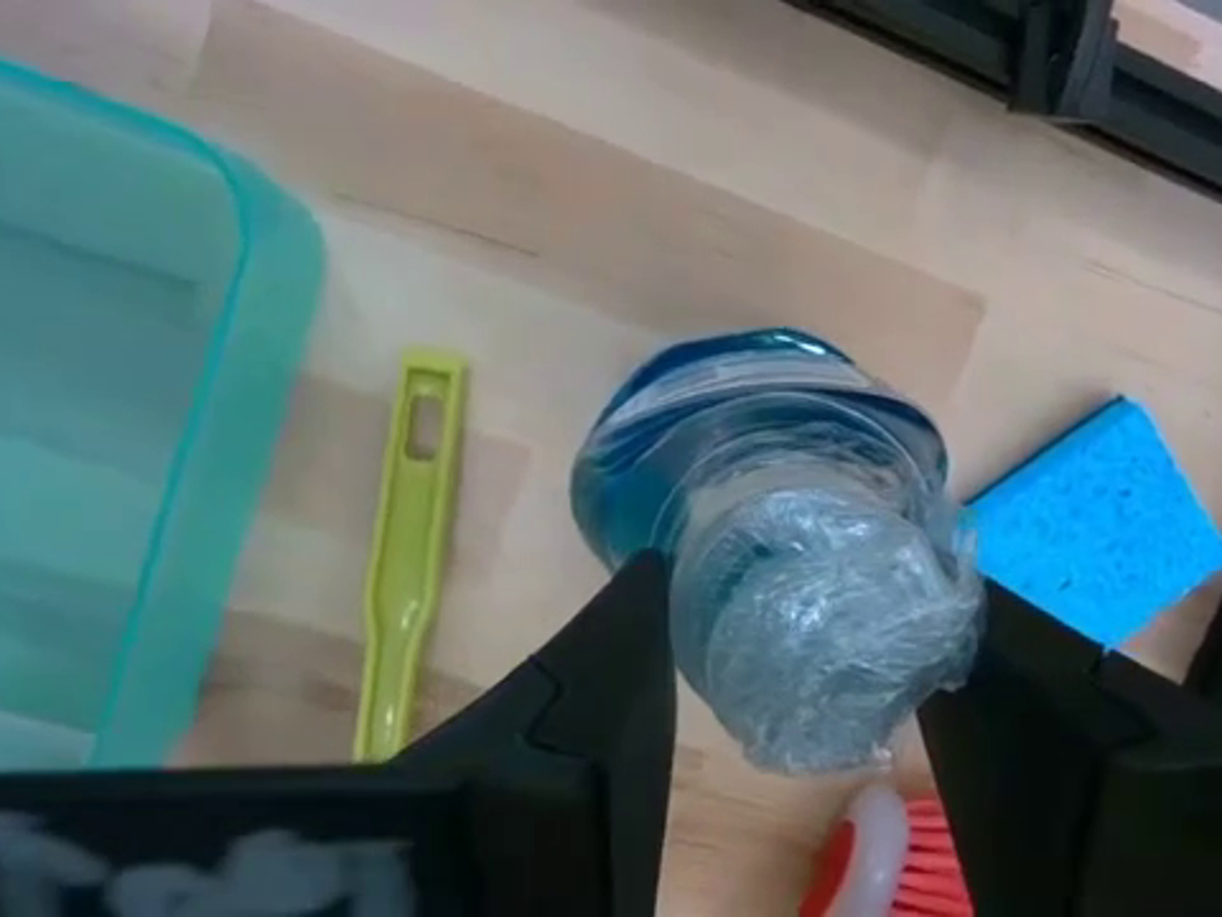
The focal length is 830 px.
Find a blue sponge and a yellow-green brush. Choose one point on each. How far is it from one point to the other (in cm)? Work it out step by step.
Blue sponge: at (1095, 551), depth: about 25.0 cm
Yellow-green brush: at (408, 551), depth: about 23.3 cm
Offset across the image: about 20.2 cm
Depth offset = 25.0 - 23.3 = 1.7 cm
Distance = sqrt(offset across the image^2 + depth offset^2) = sqrt(20.2^2 + 1.7^2) = 20.3 cm
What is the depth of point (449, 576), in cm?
24.5
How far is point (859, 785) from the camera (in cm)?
27.1
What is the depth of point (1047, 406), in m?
0.255
